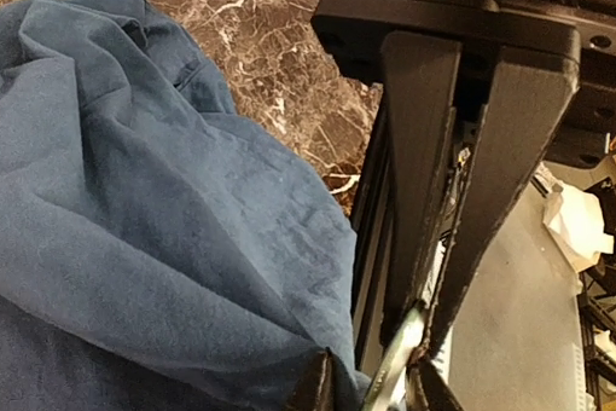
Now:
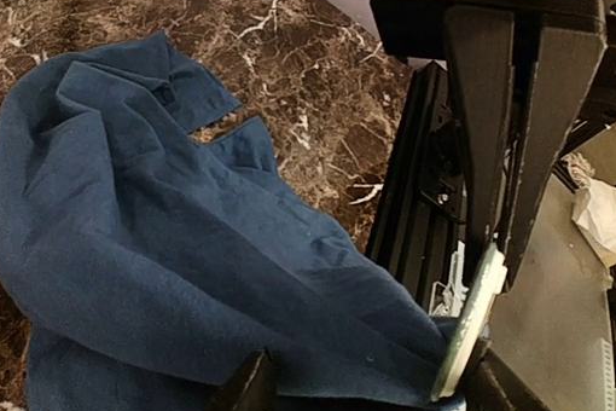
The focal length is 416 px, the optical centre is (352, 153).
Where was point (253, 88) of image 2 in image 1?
[228, 66]
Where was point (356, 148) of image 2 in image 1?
[333, 136]
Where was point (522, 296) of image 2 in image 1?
[496, 299]
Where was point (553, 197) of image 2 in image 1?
[525, 200]
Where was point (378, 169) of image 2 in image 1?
[355, 160]
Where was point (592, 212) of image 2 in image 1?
[564, 216]
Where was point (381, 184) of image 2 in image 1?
[357, 175]
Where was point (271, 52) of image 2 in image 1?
[248, 31]
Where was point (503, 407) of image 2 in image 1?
on the gripper
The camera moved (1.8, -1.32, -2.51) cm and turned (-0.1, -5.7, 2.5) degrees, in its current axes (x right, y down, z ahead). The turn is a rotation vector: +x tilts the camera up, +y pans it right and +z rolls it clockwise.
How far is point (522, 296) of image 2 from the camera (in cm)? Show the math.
Same point in image 1: (496, 299)
Lens distortion: too large to triangulate
Estimated depth: about 50.1 cm
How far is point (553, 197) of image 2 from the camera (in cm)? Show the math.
Same point in image 1: (525, 200)
Lens distortion: too large to triangulate
Estimated depth: about 71.8 cm
